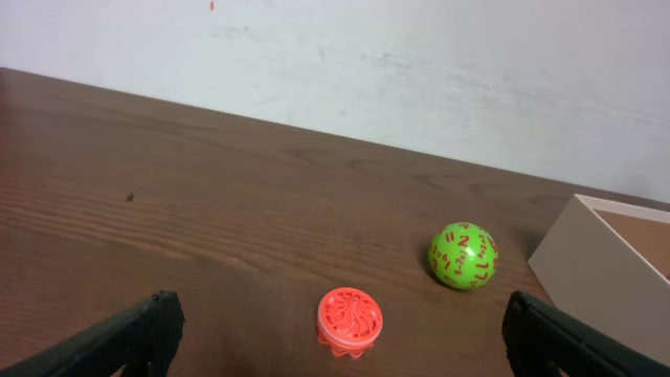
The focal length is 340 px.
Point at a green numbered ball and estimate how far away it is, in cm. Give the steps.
Pixel: (464, 249)
Opposite edges: (441, 233), (488, 280)
Apparent span = √((488 − 441)² + (280 − 233)²) = 66 px
Actual span ≈ 6.0 cm
Distance = focal length × actual span ÷ apparent span = 340 × 6.0 ÷ 66 = 30.9 cm
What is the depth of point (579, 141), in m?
0.603
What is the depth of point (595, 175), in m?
0.643
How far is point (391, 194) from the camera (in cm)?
48.2
